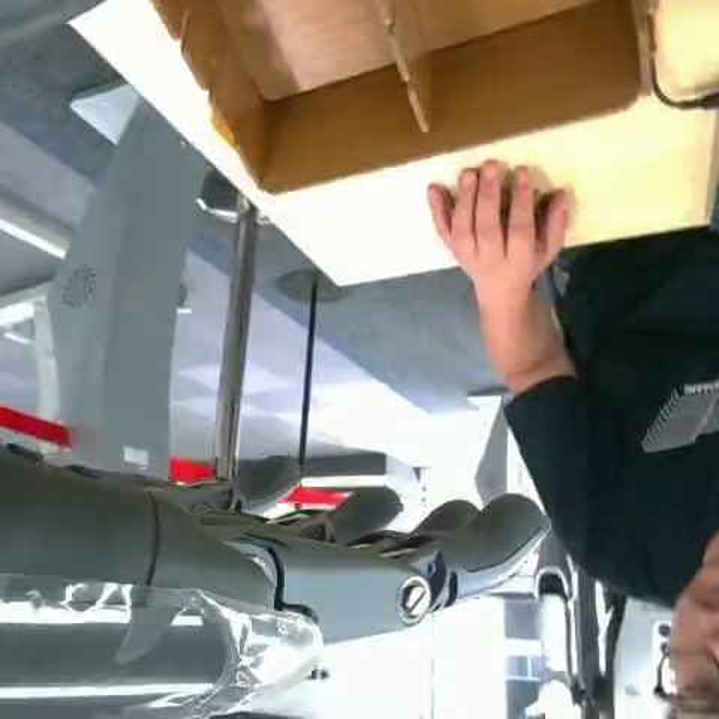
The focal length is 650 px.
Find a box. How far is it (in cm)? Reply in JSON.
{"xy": [358, 86], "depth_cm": 34.6}
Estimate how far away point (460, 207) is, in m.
0.583
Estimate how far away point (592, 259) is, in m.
0.957
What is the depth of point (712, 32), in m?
0.404
